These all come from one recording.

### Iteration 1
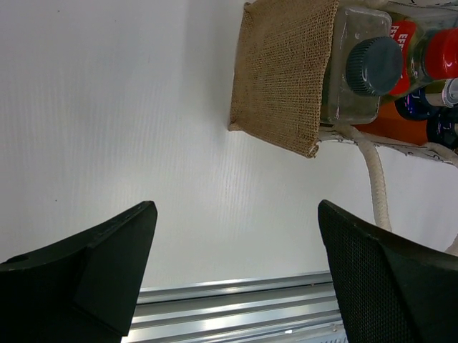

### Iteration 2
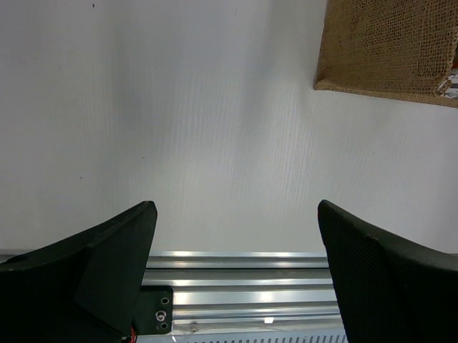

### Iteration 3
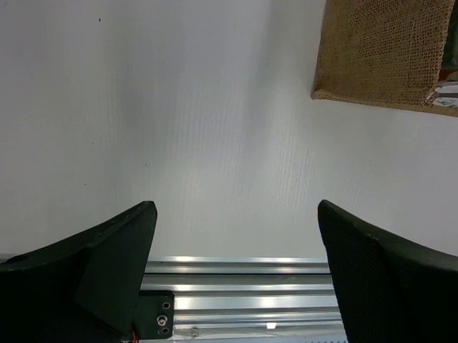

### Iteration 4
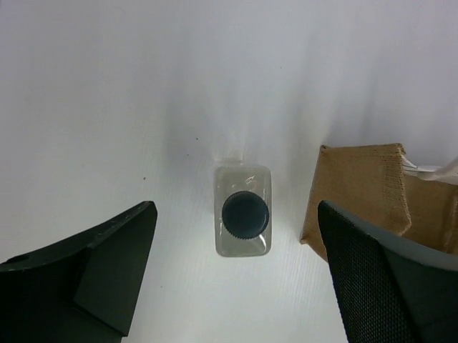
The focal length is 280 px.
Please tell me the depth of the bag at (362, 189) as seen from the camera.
269 mm
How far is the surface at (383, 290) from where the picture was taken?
82 mm
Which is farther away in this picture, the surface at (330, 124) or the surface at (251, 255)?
The surface at (330, 124)
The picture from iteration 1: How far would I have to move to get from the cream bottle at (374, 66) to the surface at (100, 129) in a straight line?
253 mm
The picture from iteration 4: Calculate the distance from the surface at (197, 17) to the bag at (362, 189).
302 mm
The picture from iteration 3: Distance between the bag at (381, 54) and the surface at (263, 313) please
351 mm
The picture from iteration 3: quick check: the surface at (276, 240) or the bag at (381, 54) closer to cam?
The bag at (381, 54)
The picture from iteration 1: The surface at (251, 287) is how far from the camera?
412 mm
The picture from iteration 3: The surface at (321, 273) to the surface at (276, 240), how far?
95 mm
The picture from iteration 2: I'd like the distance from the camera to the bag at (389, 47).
202 mm
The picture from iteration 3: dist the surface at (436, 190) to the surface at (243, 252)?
280 mm
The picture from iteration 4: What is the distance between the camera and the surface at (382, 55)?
393 mm
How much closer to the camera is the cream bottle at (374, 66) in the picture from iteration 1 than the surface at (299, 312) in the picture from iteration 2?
235 mm
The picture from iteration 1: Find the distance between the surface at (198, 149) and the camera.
327 mm
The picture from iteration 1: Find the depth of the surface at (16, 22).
243 mm
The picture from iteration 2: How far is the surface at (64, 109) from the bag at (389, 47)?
293 mm
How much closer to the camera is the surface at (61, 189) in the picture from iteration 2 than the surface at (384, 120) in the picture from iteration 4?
97 mm
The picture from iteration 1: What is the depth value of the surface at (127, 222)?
113 mm
